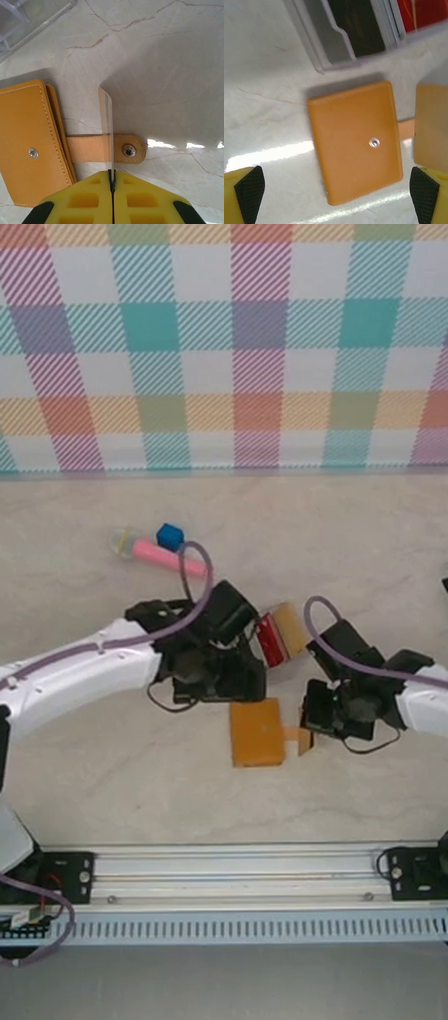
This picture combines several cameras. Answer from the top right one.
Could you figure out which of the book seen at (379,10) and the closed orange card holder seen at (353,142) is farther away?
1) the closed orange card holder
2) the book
1)
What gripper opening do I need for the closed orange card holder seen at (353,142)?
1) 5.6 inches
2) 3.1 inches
2)
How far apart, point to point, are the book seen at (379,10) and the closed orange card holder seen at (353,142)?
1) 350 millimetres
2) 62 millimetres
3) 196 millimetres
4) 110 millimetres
4)
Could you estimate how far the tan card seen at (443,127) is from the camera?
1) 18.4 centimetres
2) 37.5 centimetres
1)
